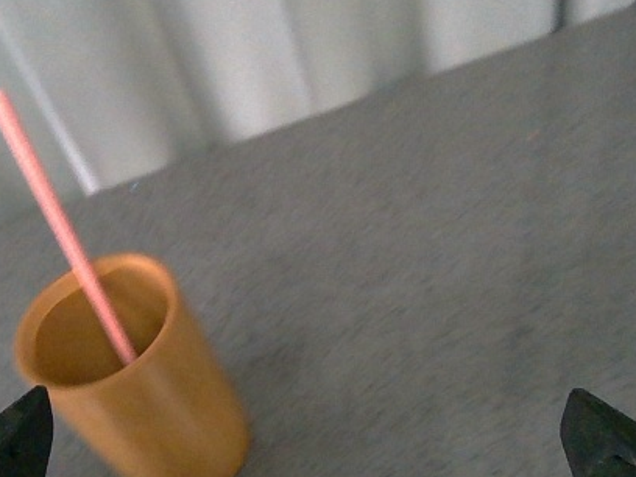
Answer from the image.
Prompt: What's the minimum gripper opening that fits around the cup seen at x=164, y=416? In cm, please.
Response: Roughly 7.7 cm

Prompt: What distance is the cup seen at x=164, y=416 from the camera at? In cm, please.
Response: Roughly 29.2 cm

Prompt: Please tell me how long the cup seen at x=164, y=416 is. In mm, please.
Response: Roughly 149 mm

